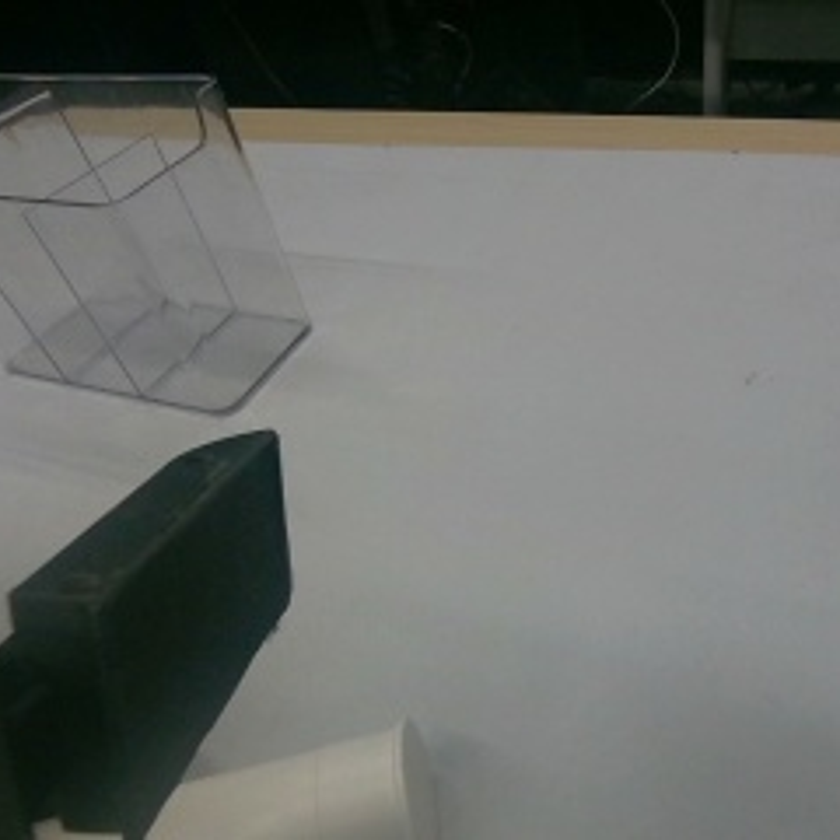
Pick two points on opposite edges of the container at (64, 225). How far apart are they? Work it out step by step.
Physical span ~ 12.8 cm
Edges: (5, 75), (130, 394)
Span in pixels = sqrt((130 - 5)**2 + (394 - 75)**2) = 343 px
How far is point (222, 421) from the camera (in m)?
0.279
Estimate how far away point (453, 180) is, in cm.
39.8
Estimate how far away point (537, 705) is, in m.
0.184
